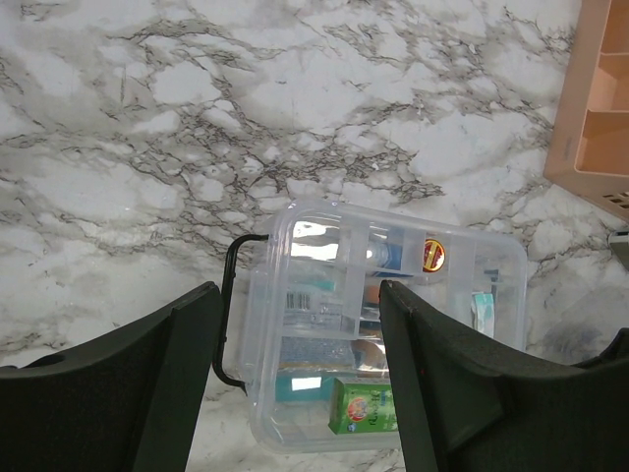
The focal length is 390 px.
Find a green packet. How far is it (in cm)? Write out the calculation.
Position in the image: (364, 408)
Edge pixels: (363, 379), (363, 432)
Apparent size = 432 - 379 = 53 px
Real size ≈ 3.4 cm
Distance from the camera = focal length × real size / apparent size = 390 × 3.4 / 53 = 25.0 cm
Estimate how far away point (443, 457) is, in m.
0.079
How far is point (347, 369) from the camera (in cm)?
36.7
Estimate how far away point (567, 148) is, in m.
0.469
